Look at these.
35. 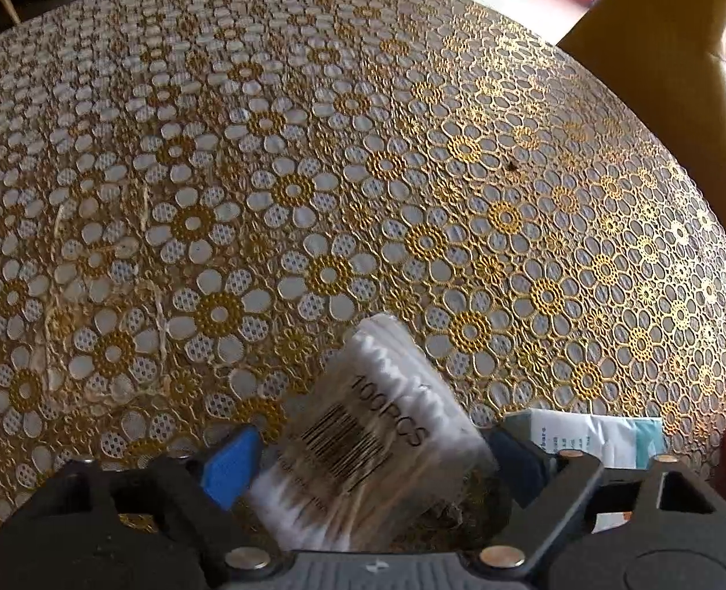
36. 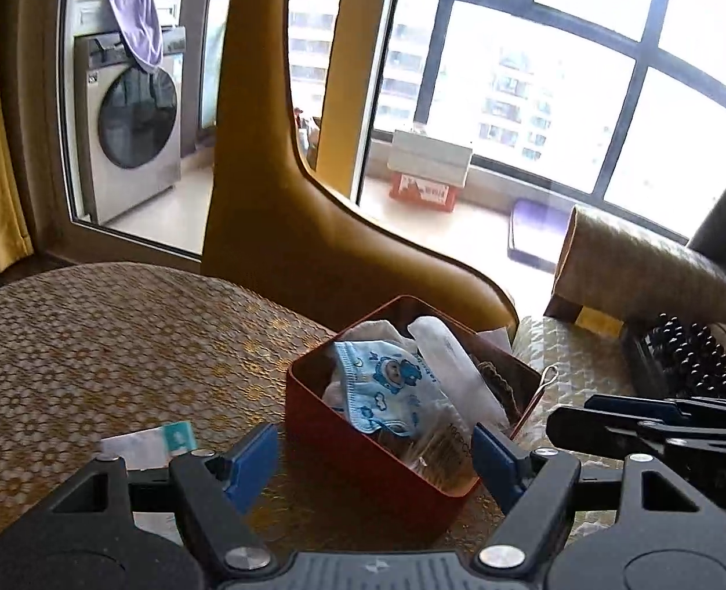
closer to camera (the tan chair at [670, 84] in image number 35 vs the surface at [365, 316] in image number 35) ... The surface at [365, 316] in image number 35.
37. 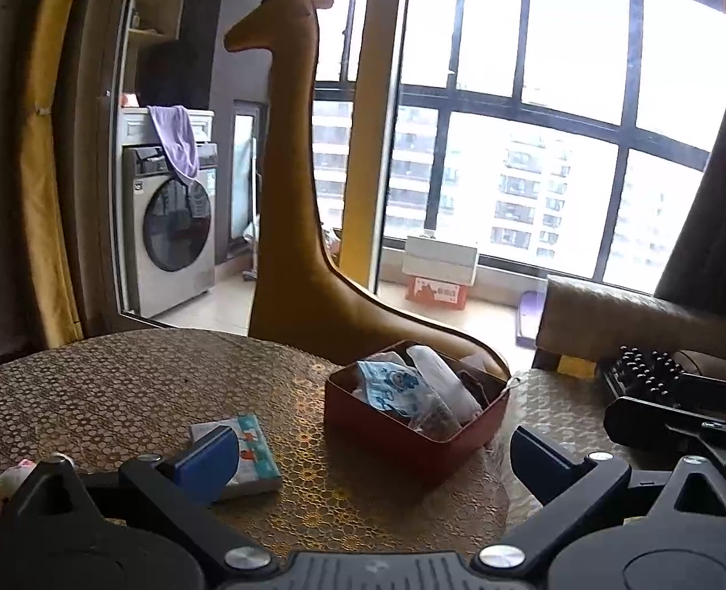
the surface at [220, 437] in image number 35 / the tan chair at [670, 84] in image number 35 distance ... 58cm.
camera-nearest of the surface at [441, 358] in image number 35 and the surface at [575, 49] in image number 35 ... The surface at [441, 358] in image number 35.
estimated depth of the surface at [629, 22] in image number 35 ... 39cm.
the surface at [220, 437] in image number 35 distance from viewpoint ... 13cm.
